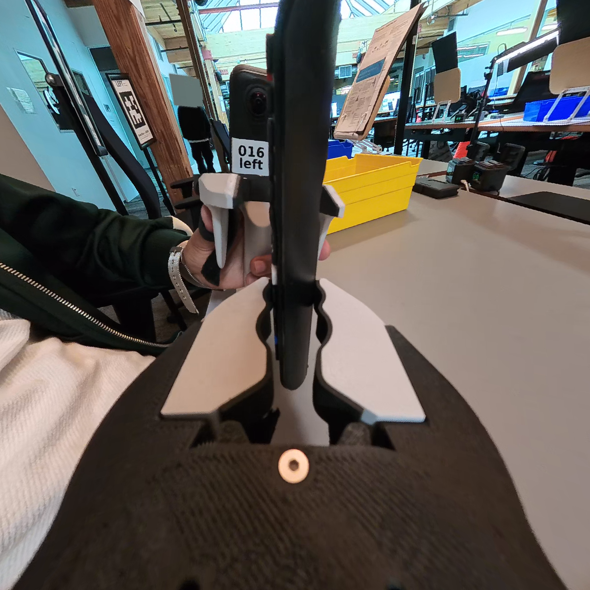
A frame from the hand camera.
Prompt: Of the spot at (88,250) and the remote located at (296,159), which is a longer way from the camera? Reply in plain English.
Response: Of the spot at (88,250) and the remote located at (296,159), the one sitting further away is the spot at (88,250).

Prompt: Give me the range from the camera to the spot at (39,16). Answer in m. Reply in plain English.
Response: The camera is separated from the spot at (39,16) by 0.469 meters.

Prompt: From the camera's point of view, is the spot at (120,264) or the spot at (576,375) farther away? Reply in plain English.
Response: Of the spot at (576,375) and the spot at (120,264), the one with the larger depth is the spot at (120,264).

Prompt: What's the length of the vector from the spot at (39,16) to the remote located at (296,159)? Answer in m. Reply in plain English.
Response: Measured in 3D, the distance from the spot at (39,16) to the remote located at (296,159) is 0.785 meters.

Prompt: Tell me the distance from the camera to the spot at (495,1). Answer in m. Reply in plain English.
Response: The camera sees the spot at (495,1) at a depth of 4.791 meters.

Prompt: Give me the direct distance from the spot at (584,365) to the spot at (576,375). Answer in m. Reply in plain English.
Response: The segment joining the spot at (584,365) and the spot at (576,375) has a length of 0.017 meters.

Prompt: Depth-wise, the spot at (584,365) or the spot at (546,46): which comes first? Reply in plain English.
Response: Of the spot at (584,365) and the spot at (546,46), the camera is closer to the spot at (584,365).

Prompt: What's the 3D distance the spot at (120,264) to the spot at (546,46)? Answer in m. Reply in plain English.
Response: The vector from the spot at (120,264) to the spot at (546,46) has a length of 2.511 meters.

